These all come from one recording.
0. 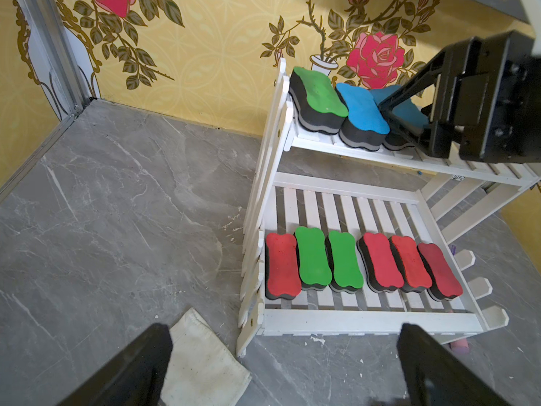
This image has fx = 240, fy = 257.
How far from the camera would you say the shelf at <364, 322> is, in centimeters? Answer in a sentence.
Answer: That's 26.2 cm.
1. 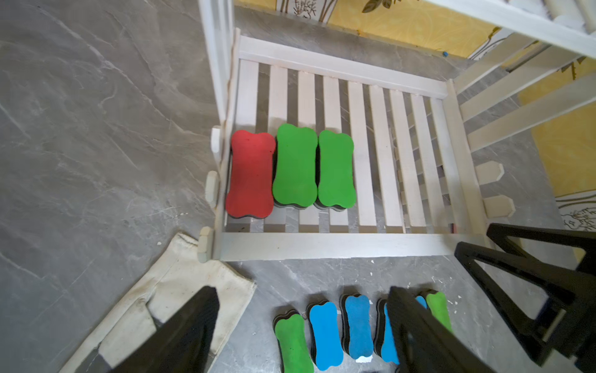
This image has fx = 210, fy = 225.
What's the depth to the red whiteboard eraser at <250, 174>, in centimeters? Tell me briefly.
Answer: 16.9 cm.
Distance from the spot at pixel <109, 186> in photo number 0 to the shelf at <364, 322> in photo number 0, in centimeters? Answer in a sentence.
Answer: It comes to 46.9 cm.
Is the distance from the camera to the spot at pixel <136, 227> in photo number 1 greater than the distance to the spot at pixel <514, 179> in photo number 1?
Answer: no
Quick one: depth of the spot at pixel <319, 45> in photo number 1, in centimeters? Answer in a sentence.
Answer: That's 44.0 cm.
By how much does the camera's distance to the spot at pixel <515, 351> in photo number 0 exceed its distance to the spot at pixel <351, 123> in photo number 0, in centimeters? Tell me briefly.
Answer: About 24.2 cm further away.
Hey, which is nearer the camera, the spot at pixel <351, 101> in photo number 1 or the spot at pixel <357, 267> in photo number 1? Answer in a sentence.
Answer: The spot at pixel <351, 101> in photo number 1 sits closer.
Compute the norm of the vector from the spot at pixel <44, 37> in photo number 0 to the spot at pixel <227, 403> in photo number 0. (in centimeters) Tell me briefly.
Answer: ~67.5 cm
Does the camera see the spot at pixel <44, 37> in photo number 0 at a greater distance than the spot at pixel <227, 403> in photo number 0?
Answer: yes
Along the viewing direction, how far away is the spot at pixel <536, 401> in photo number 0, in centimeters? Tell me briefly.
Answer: 39.1 cm.
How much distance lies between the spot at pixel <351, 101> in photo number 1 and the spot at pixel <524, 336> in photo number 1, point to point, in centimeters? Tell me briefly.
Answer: Best guess: 23.7 cm.
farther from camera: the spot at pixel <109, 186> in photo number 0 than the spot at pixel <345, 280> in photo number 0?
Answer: yes
